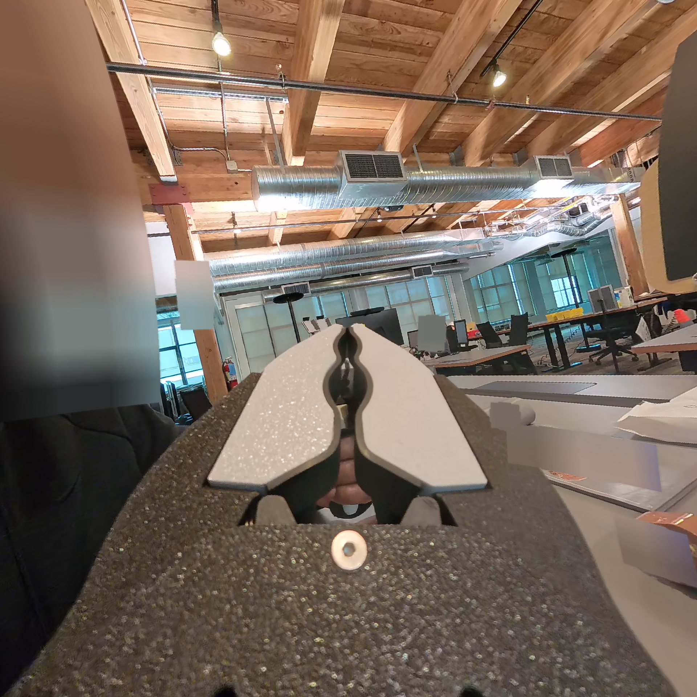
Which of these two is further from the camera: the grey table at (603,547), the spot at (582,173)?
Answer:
That would be the spot at (582,173).
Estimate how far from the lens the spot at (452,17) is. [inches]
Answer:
It's about 93.0 inches away.
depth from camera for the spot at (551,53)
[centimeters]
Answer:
The spot at (551,53) sits about 285.2 centimeters away.
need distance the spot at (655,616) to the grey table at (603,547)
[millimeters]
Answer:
Around 52 millimeters, point to point.
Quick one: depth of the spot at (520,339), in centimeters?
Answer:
Around 300.8 centimeters.
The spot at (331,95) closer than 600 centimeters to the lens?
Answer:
yep
